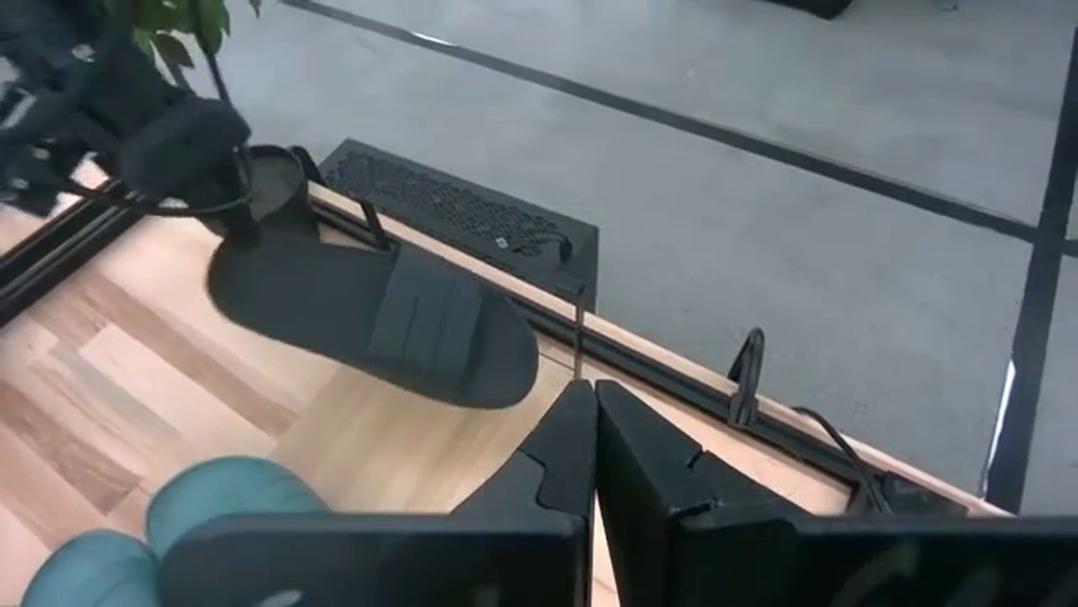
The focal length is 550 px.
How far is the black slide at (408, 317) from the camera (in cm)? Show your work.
Actual size: about 24.2 cm
Edges: (222, 246), (537, 366)
Size in pixels = sqrt((537 - 222)^2 + (366 - 246)^2) = 337 px
Distance = focal length * actual size / size in pixels = 550 * 24.2 / 337 = 39.5 cm
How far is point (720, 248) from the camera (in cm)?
170.8
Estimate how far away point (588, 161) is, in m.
1.957
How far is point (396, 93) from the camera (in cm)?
224.3
